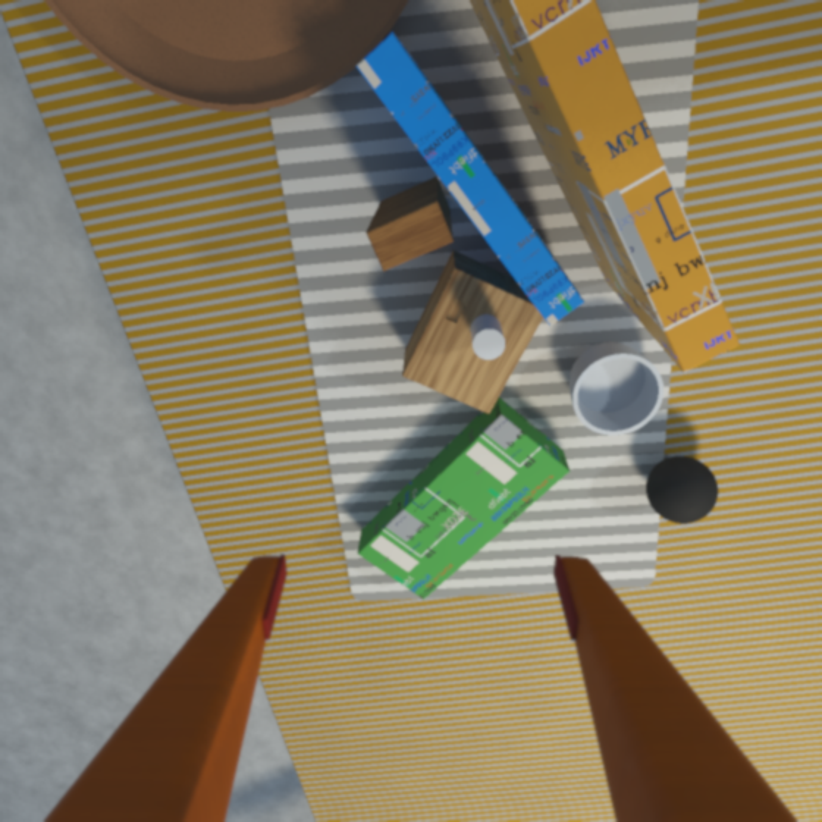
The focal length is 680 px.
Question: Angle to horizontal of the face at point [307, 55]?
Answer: 24 degrees

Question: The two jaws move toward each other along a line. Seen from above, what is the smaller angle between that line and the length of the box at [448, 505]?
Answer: 49 degrees

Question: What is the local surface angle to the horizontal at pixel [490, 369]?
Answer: 0 degrees

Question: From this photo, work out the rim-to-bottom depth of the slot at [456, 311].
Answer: 0.3 cm

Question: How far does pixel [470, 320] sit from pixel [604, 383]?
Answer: 14.1 cm

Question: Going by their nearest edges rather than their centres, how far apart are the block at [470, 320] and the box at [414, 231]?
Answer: 2.9 cm

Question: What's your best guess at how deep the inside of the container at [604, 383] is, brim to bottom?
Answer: 2.9 cm

